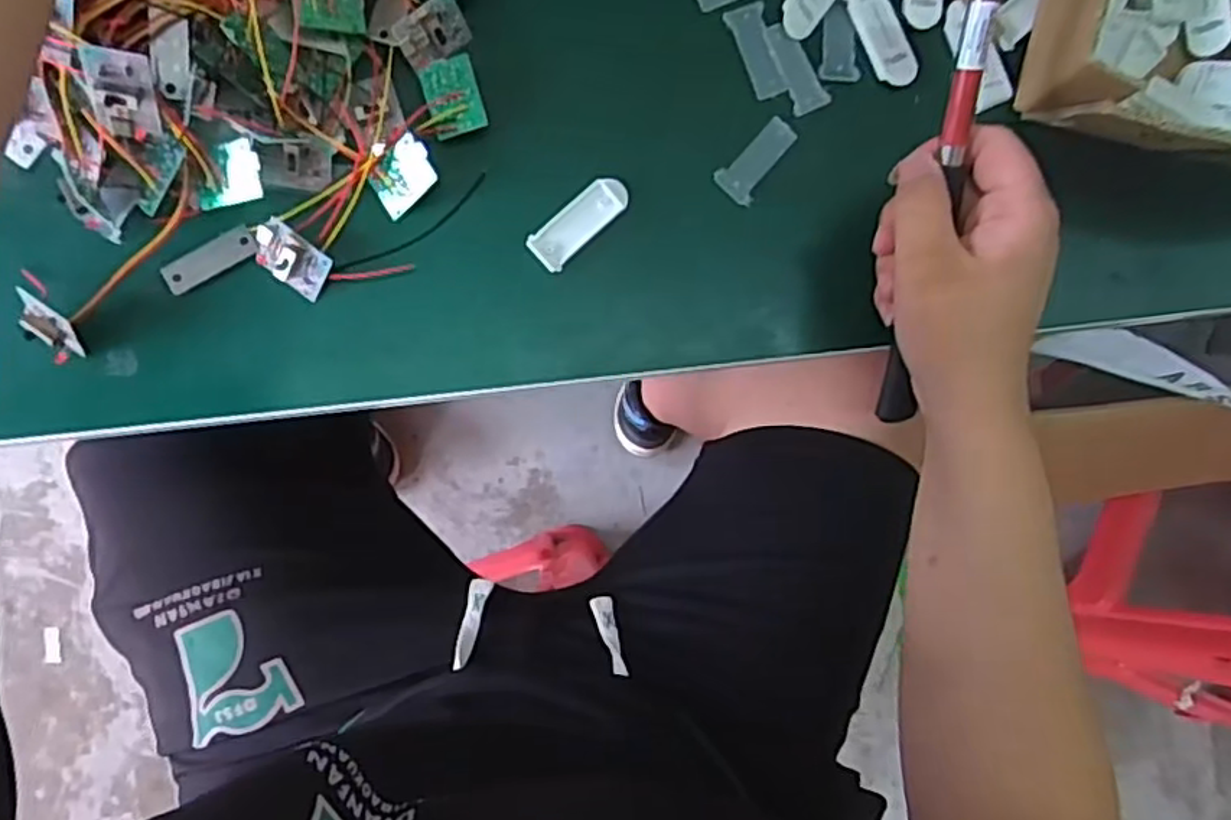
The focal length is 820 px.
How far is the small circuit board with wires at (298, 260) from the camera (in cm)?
39.9
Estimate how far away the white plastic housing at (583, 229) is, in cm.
41.8
